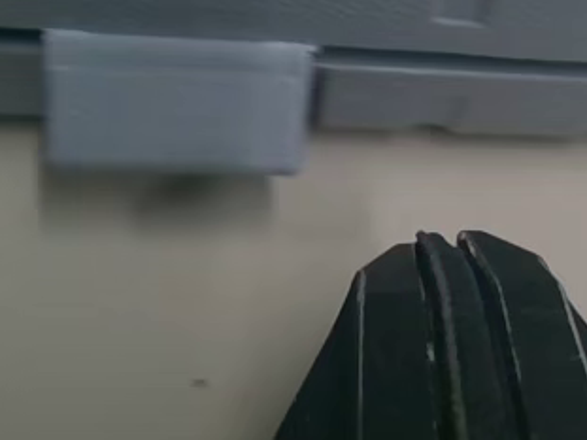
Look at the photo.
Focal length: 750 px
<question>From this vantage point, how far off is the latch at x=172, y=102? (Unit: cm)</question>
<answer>Somewhere near 10.7cm.</answer>
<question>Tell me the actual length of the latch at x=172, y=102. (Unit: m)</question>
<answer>That's around 0.037m.</answer>
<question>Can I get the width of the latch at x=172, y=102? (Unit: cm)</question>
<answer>I'd say 1.9cm.</answer>
